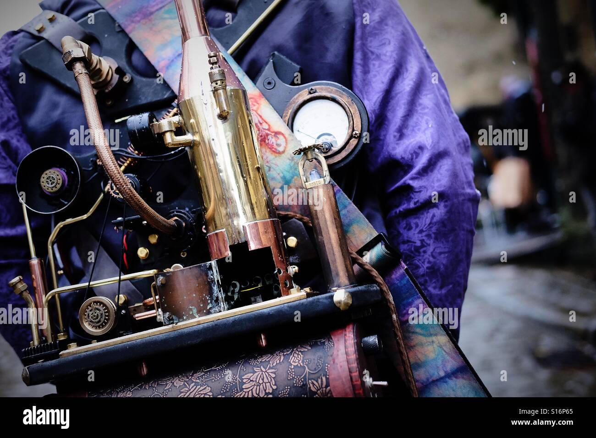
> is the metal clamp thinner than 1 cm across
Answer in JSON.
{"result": false}
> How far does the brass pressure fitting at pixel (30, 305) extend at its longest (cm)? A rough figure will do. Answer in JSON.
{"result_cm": 7}
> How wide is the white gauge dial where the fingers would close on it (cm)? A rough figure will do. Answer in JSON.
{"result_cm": 6}
